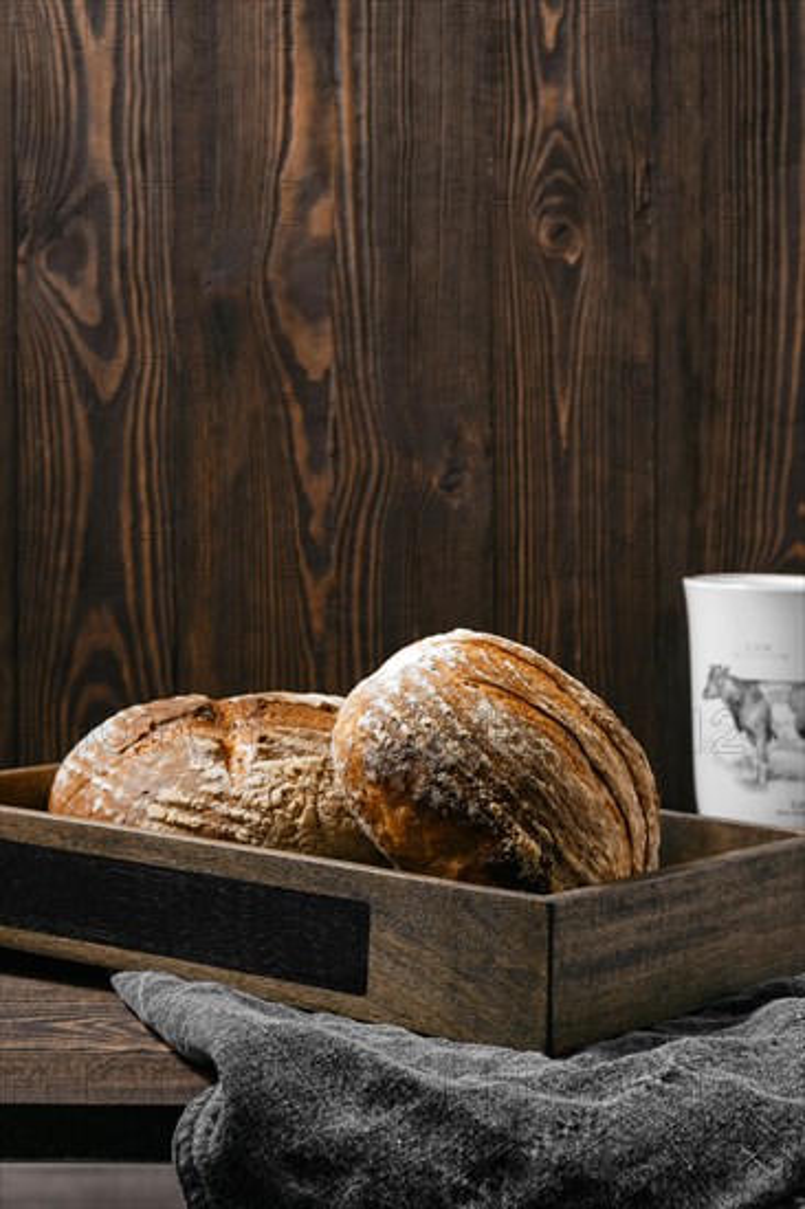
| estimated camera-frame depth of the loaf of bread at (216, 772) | 1.84m |
